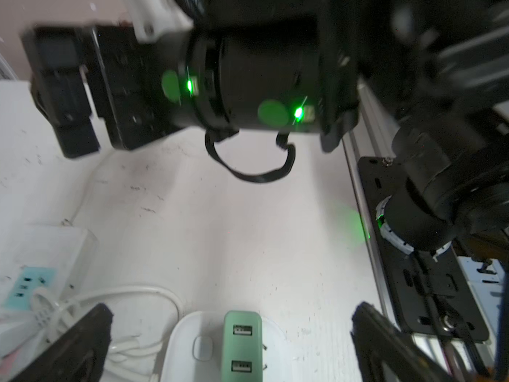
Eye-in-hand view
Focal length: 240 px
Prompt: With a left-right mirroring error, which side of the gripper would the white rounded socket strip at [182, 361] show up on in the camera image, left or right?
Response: right

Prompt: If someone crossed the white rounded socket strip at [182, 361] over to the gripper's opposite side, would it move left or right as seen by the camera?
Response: right

